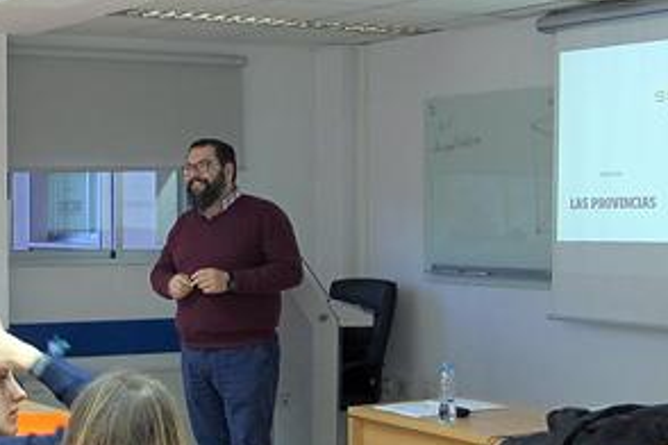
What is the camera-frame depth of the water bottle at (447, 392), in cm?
518.2
